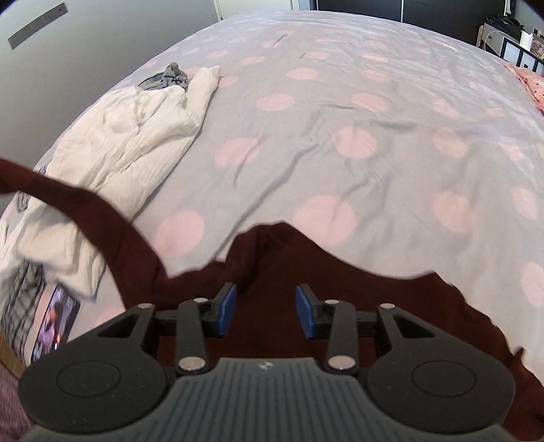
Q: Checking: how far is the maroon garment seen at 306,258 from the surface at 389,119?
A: Just about 30.9 cm.
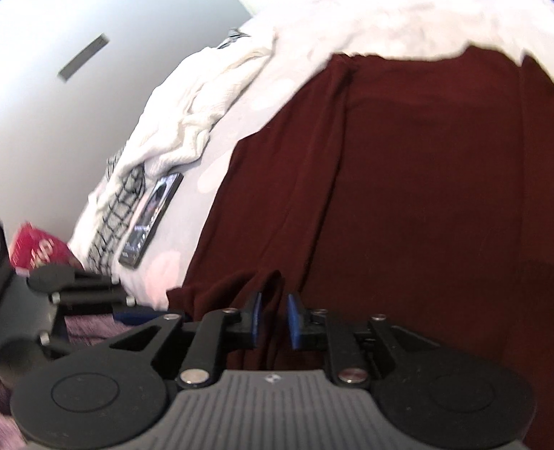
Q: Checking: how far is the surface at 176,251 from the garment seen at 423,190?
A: Just about 25.0 cm.
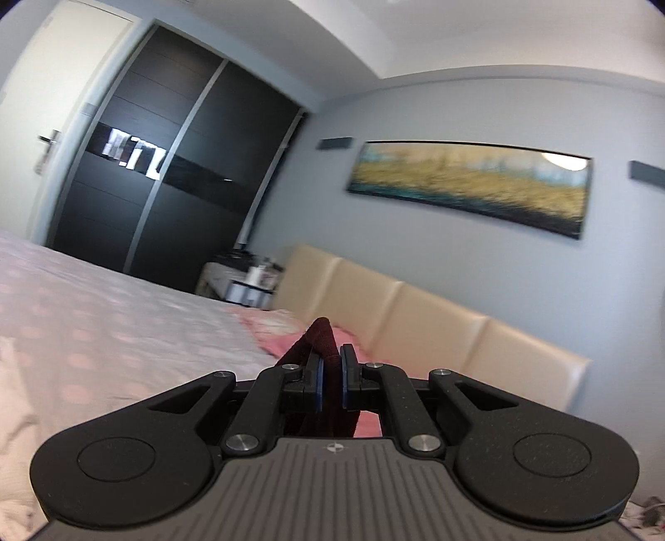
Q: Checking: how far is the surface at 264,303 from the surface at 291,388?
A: Just about 216.4 cm.
